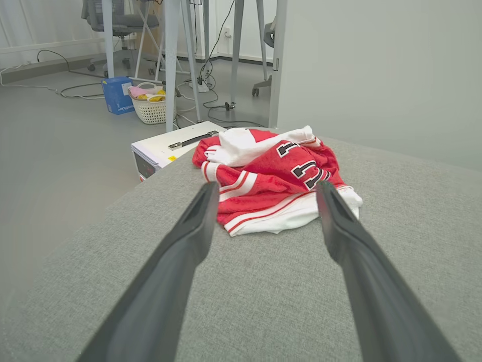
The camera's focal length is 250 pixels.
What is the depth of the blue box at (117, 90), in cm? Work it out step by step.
Real size ≈ 20.9 cm
Opposite edges: (115, 77), (122, 113)
Size in pixels = √((122 - 115)² + (113 - 77)²) = 37 px
Depth = focal length · real size / size in pixels = 250 · 20.9 / 37 = 141.2 cm
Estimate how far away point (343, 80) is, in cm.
63.9
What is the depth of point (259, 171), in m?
0.296
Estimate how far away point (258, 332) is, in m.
0.192
